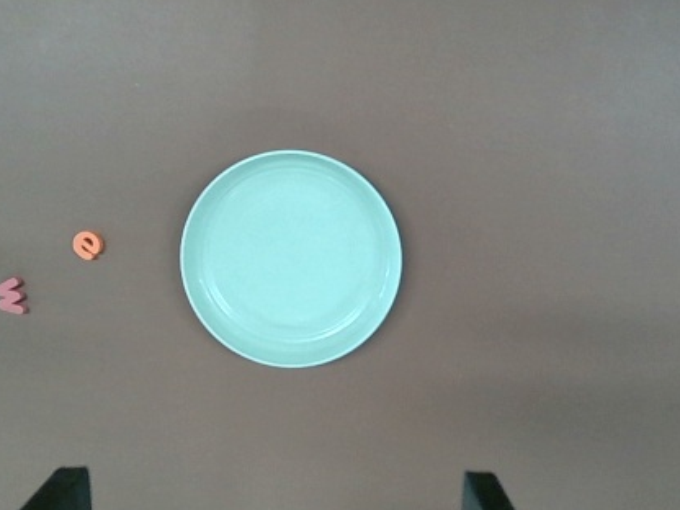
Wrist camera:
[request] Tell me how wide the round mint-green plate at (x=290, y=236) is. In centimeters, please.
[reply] around 19.8 cm
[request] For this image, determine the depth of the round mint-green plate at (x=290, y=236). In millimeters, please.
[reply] around 583 mm
